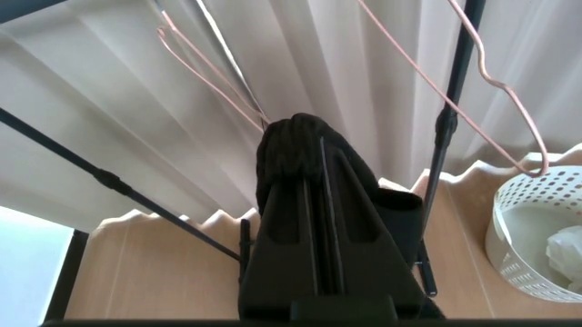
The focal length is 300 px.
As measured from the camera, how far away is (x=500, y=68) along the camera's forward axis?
29.36 inches

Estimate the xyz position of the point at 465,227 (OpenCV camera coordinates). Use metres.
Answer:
(0.702, 0.258, 1.167)

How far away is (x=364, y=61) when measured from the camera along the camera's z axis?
750 millimetres

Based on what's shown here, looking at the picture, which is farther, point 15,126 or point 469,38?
point 15,126

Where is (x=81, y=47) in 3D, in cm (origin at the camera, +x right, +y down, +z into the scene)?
(-44.6, -24.8, 63.6)

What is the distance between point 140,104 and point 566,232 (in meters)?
1.333

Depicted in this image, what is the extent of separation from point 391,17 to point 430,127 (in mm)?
483

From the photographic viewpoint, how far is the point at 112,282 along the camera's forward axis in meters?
1.538

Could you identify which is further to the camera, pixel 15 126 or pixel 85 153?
pixel 85 153

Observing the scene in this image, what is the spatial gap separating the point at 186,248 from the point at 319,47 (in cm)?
124.5

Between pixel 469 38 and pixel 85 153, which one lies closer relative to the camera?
pixel 469 38

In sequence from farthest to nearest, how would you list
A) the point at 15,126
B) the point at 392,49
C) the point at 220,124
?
the point at 220,124, the point at 392,49, the point at 15,126

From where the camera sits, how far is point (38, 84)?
0.722 m

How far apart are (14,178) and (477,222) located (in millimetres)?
1819

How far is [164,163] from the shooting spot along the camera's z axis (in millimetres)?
1047

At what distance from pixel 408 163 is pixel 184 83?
2.686ft

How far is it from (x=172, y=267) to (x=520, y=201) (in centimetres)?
153.1

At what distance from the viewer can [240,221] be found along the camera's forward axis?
1487 mm

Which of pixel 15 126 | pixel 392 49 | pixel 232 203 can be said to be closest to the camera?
pixel 15 126

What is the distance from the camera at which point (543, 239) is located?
3.341ft

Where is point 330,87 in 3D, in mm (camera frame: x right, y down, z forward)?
(108, -192, 760)

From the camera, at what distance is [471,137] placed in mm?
1011

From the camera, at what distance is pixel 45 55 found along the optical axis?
642 millimetres
